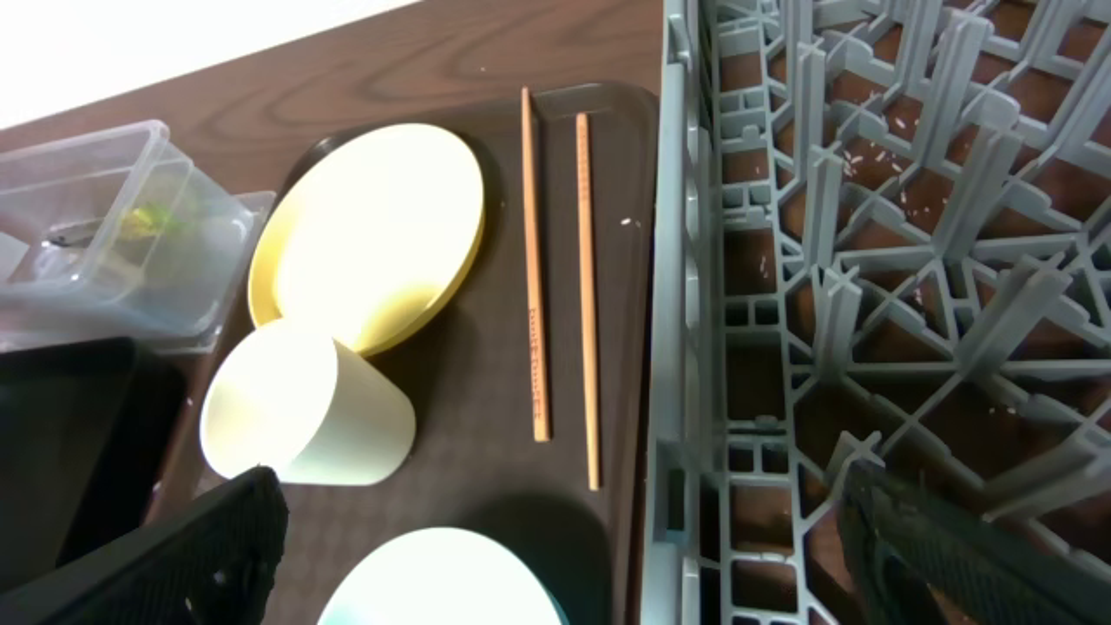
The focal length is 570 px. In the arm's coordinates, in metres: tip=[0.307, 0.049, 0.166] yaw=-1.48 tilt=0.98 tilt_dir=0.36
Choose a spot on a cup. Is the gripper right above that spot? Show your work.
Cup: at (306, 415)
Going straight down, the gripper lands at: (649, 557)
Offset right in the picture ~ -0.154 m
Offset up in the picture ~ 0.063 m
Picture right, in the arm's axes = (cos(yaw), sin(yaw)) = (cos(-1.48), sin(-1.48)) = (0.091, -0.996)
Picture up, in the arm's axes = (-sin(yaw), cos(yaw)) = (0.996, 0.091)
Move = offset right * picture right + offset up * picture up = -0.154 * (0.091, -0.996) + 0.063 * (0.996, 0.091) = (0.049, 0.159) m
Goal = tip + move = (0.307, 0.049) + (0.049, 0.159) = (0.356, 0.208) m
Distance to move = sqrt(0.049**2 + 0.159**2) = 0.166 m
Lined up (within 0.02 m)? 0.166 >= 0.02, so no
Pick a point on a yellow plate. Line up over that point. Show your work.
Yellow plate: at (368, 243)
Going straight down, the gripper lands at: (649, 557)
Offset right in the picture ~ -0.202 m
Offset up in the picture ~ 0.215 m
Picture right, in the arm's axes = (cos(yaw), sin(yaw)) = (cos(-1.48), sin(-1.48)) = (0.091, -0.996)
Picture up, in the arm's axes = (-sin(yaw), cos(yaw)) = (0.996, 0.091)
Move = offset right * picture right + offset up * picture up = -0.202 * (0.091, -0.996) + 0.215 * (0.996, 0.091) = (0.196, 0.221) m
Goal = tip + move = (0.307, 0.049) + (0.196, 0.221) = (0.503, 0.270) m
Distance to move = sqrt(0.196**2 + 0.221**2) = 0.295 m
Already lined up (within 0.02 m)? 0.295 >= 0.02, so no
